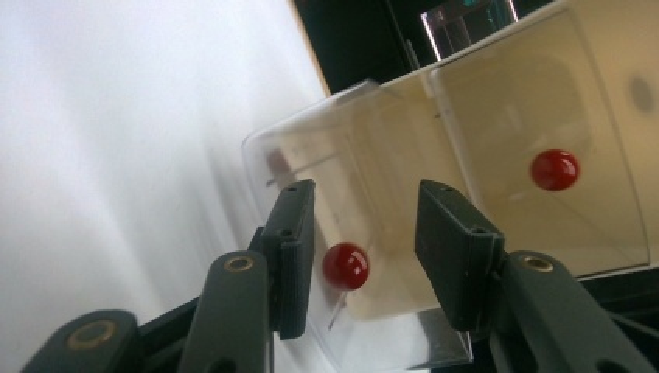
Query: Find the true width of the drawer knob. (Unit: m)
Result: 0.017
